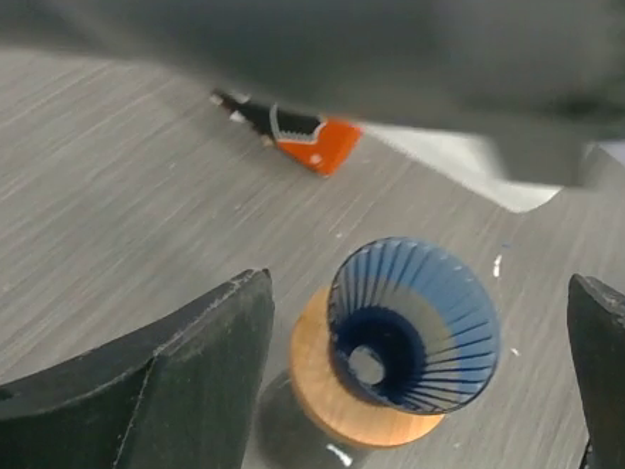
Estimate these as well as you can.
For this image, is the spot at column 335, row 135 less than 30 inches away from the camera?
yes

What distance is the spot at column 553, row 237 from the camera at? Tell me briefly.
Roughly 25.1 inches.

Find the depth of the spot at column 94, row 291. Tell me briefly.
18.7 inches or so.

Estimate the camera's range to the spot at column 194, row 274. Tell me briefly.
Approximately 19.8 inches.

